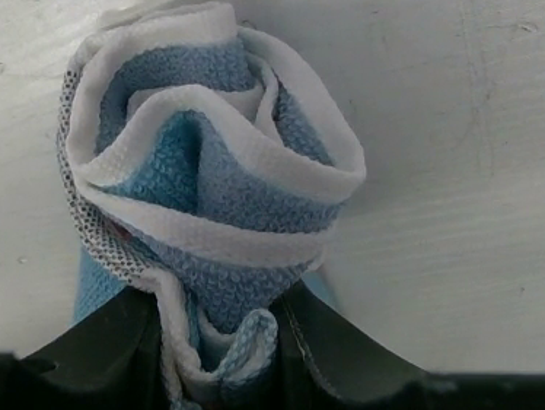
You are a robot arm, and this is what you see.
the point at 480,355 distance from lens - 19.7cm.
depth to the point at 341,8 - 12.5cm.
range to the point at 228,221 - 11.2cm.
